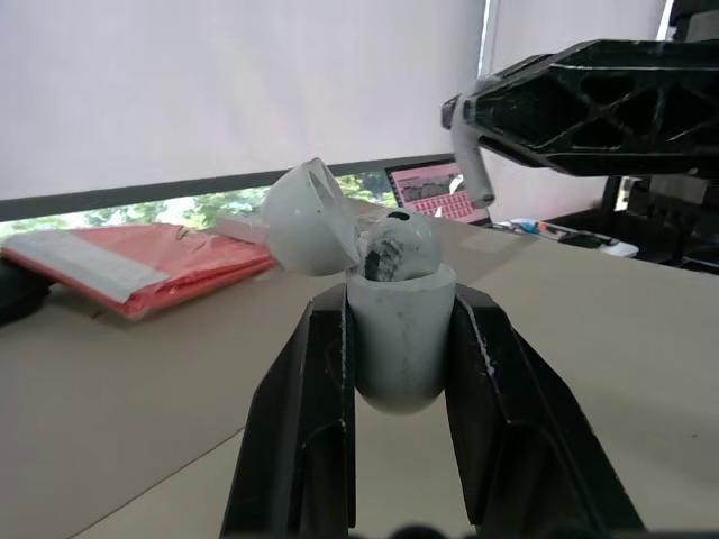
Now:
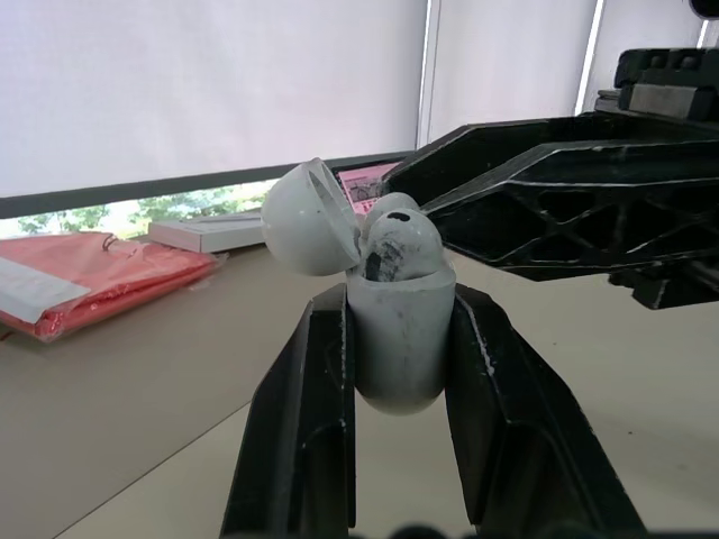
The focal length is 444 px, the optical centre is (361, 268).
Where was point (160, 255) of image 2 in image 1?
[227, 247]
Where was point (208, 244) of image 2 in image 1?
hidden
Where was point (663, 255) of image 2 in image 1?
on the gripper
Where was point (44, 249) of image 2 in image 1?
[128, 238]
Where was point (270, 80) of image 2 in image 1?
[327, 81]
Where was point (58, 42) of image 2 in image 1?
[139, 49]
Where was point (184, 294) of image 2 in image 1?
[250, 283]
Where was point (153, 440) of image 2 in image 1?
[230, 411]
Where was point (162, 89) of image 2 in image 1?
[227, 91]
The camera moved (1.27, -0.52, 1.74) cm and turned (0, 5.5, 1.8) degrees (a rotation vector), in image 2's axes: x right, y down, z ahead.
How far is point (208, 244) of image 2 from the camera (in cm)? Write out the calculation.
Match in image 1: hidden, so can't triangulate
Estimated depth ≈ 47.7 cm
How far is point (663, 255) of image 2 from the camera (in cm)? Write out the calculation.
Match in image 1: it moves with the camera, so can't triangulate
Estimated depth ≈ 9.5 cm
